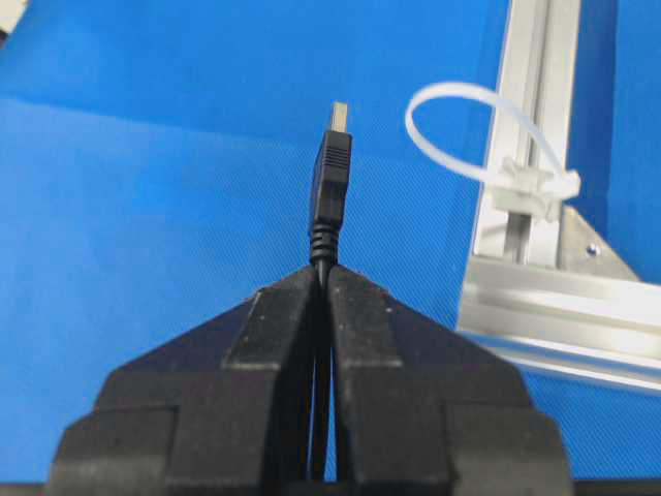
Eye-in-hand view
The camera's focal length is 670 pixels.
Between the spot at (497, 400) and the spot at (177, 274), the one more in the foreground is the spot at (497, 400).
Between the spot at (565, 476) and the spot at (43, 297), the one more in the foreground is the spot at (565, 476).
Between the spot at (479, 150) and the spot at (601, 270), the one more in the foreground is the spot at (601, 270).
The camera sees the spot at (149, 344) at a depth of 26 centimetres.
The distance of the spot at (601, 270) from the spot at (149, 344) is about 17 centimetres.
